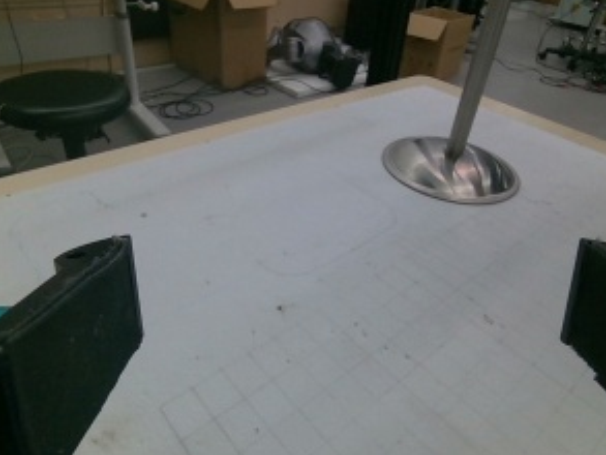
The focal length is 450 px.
Query: Guess how far the spot at column 344, row 120 is from the lens.
a. 58cm
b. 34cm
Result: a
Query: How far from the camera would you say the spot at column 526, row 276 is?
a. 8cm
b. 21cm
c. 13cm
d. 36cm
Result: d
Query: Find the distance between the spot at column 507, row 63 and the camera.
a. 999cm
b. 577cm
c. 333cm
d. 192cm
Result: c
